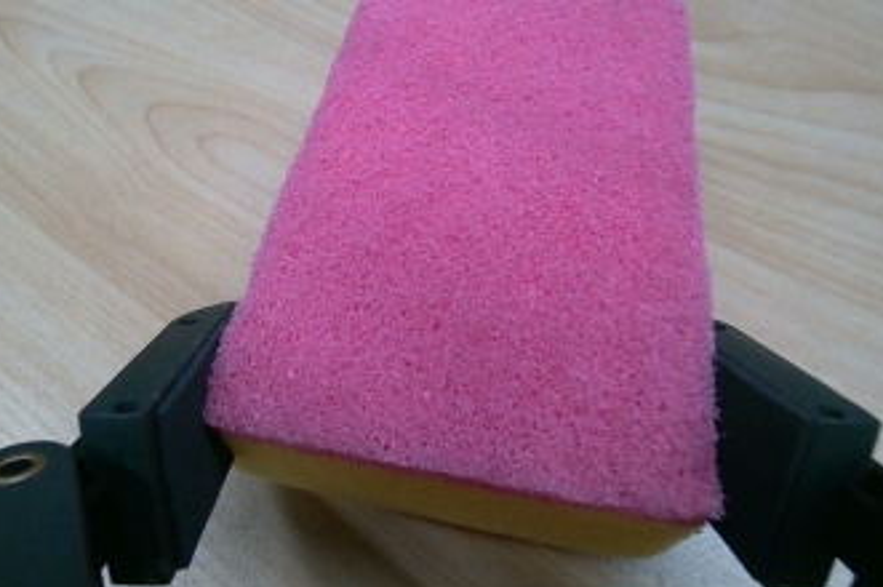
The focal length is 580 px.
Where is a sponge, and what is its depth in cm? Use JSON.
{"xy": [462, 372], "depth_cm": 7.7}
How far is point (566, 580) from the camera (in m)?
0.101
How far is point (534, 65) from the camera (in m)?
0.105
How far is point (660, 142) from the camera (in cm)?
9.5
